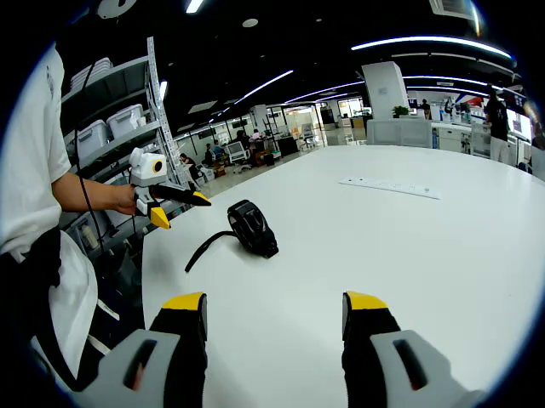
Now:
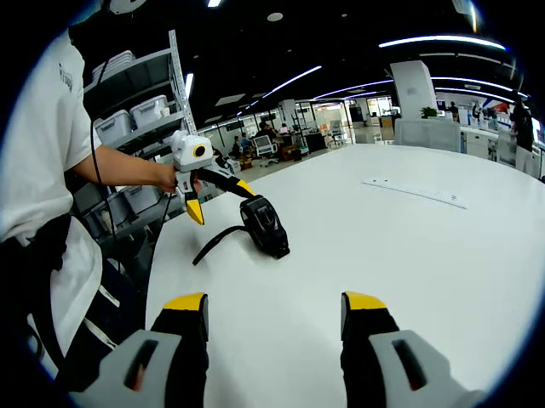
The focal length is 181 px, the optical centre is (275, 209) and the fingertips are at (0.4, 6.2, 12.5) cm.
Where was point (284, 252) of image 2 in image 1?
[273, 251]
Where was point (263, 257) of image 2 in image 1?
[254, 258]
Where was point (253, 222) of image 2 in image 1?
[242, 225]
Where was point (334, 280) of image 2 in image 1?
[326, 279]
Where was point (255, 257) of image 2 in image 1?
[245, 258]
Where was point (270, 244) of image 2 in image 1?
[260, 245]
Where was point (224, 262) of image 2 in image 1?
[216, 266]
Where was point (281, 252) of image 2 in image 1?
[271, 252]
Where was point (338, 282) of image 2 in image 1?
[331, 282]
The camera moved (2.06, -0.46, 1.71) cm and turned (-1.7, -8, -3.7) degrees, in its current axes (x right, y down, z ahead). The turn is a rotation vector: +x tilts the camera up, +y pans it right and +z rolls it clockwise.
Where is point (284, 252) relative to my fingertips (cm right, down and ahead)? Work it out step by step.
Same point in image 1: (273, 251)
Lens distortion: small
Corrected for the turn = (273, 251) rotated by (1.7, 8, 3.7) degrees = (296, 246)
Shift in x = 296 - 284 = 12 px
Pixels from centre = 296 - 275 = 21 px
Depth = (focal length · move right - pixels from centre · move ahead) / shift = (181 · 2.06 - 21 · 1.71) / 12 = (372.86 - 35.91) / 12 = 336.95 / 12 = 28.1 cm
Right of the camera = (x - centre x) · depth / focal length = (284 - 275) · 28.1 / 181 = 1.4 cm
Down from the camera = (y - centre y) · depth / focal length = (252 - 209) · 28.1 / 181 = 6.7 cm
From the fingertips = (right, down, depth) - fingertips = (1.4, 6.7, 28.1) - (0.4, 6.2, 12.5) = (1.0, 0.5, 15.6) cm
Would closing now pinch that exact spot? no
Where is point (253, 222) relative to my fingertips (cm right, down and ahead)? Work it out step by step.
Same point in image 1: (242, 225)
Lens distortion: small
Corrected for the turn = (242, 225) rotated by (1.7, 8, 3.7) degrees = (267, 218)
Shift in x = 267 - 253 = 14 px
Pixels from centre = 267 - 275 = -8 px
Depth = (focal length · move right - pixels from centre · move ahead) / shift = (181 · 2.06 - (-8) · 1.71) / 14 = (372.86 - (-13.68)) / 14 = 386.54 / 14 = 27.6 cm
Right of the camera ≈ -3.5 cm
Down from the camera ≈ 1.9 cm
From the fingertips = (right, down, depth) - fingertips = (-3.5, 1.9, 27.6) - (0.4, 6.2, 12.5) = (-3.9, -4.3, 15.1) cm
Would closing now pinch that exact spot? no
